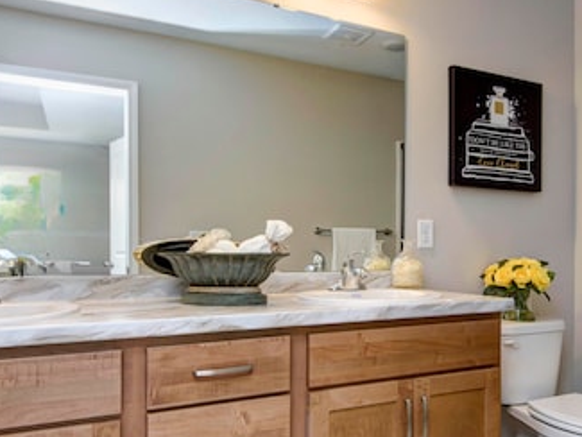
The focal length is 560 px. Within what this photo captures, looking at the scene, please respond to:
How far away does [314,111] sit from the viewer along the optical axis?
7.00ft

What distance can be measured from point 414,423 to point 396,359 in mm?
201

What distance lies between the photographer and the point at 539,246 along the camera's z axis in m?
2.41

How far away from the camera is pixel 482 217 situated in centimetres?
231

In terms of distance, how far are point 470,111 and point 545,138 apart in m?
0.48

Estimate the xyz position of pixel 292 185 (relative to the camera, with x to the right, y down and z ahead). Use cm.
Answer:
(2, -12, 206)

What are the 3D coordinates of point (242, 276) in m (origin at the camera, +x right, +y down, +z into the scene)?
(-0.13, 0.16, 1.57)

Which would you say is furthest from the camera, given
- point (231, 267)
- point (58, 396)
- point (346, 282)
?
point (346, 282)

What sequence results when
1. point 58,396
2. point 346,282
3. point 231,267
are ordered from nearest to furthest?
point 58,396, point 231,267, point 346,282

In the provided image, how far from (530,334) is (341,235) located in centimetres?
83

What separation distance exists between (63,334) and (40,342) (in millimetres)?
43

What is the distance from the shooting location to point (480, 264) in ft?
7.48

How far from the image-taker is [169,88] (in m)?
1.94

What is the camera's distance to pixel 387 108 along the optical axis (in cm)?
220

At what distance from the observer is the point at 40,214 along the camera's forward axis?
1773mm

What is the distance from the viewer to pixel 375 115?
86.3 inches

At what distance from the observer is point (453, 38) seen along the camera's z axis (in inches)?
90.7

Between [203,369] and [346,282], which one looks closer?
[203,369]

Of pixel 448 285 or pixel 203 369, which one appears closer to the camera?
pixel 203 369

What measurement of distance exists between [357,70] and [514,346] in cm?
122

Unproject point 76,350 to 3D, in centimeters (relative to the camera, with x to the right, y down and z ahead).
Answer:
(-43, 28, 122)

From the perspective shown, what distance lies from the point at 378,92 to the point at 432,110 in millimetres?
237

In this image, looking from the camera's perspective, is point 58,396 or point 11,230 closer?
point 58,396
